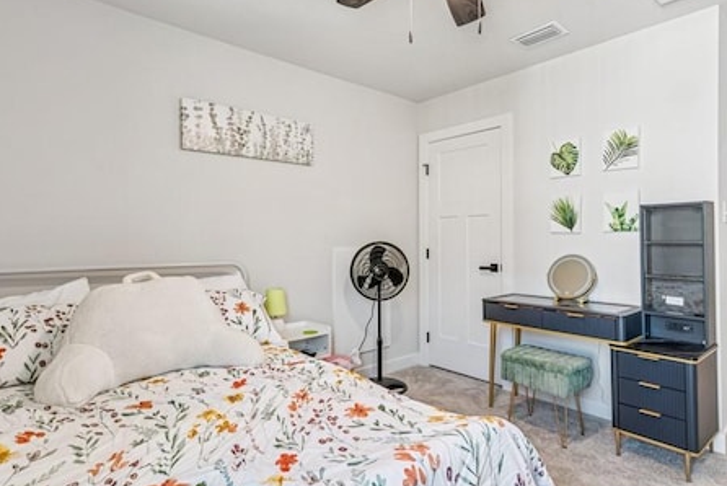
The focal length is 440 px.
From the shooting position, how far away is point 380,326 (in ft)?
12.0

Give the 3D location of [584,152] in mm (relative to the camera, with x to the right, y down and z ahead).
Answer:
(1554, -640, 3048)

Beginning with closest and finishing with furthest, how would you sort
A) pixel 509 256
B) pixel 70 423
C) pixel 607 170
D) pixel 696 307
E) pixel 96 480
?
pixel 96 480 → pixel 70 423 → pixel 696 307 → pixel 607 170 → pixel 509 256

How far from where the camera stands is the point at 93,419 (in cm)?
149

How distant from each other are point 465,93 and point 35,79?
10.0ft

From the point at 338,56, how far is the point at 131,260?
1.95 meters

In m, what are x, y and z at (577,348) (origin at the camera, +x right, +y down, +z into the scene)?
(1.49, 0.72, 3.07)

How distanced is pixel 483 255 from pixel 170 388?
2.68 m

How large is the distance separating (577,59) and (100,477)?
11.3ft

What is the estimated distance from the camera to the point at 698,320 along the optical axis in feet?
8.04

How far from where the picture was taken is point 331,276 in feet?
11.8

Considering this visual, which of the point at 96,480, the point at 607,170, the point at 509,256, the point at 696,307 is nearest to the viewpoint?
the point at 96,480

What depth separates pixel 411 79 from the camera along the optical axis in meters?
3.63

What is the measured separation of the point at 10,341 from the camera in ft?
6.09

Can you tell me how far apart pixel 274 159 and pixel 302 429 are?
88.3 inches

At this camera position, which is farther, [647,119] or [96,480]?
[647,119]

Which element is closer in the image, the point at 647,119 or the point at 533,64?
the point at 647,119

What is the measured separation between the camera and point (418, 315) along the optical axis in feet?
14.0

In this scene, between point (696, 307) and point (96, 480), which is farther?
point (696, 307)

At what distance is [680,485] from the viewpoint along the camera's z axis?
218 centimetres

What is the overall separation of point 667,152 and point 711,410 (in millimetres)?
1477

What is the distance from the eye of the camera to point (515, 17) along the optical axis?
2.57 metres

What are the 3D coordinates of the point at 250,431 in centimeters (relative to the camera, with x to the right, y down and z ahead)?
(-34, 56, 138)
